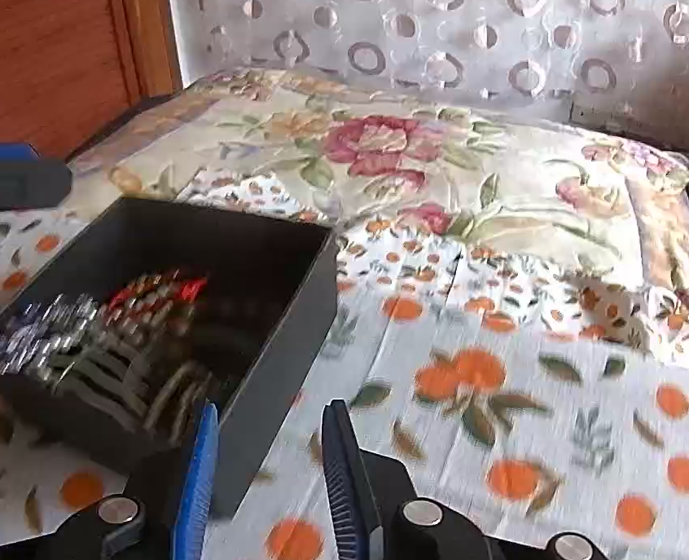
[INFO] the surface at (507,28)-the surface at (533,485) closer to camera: surface at (533,485)
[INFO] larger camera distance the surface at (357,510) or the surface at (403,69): surface at (403,69)
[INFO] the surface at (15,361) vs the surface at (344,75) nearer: surface at (15,361)
